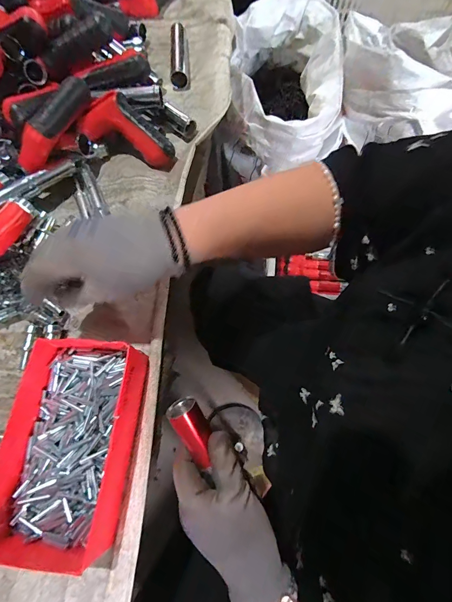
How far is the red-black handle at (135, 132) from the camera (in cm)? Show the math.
Opposite edges: (89, 108), (174, 164)
Actual size ≈ 14.1 cm
Apparent size = √((174 - 89)² + (164 - 108)²) = 102 px
Focal length ≈ 310 px
Distance from the camera = focal length × actual size / apparent size = 310 × 14.1 / 102 = 42.9 cm
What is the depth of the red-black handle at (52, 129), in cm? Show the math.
Opposite edges: (82, 79), (19, 166)
Actual size ≈ 13.6 cm
Apparent size = √((82 - 19)² + (166 - 79)²) = 107 px
Distance from the camera = focal length × actual size / apparent size = 310 × 13.6 / 107 = 39.4 cm
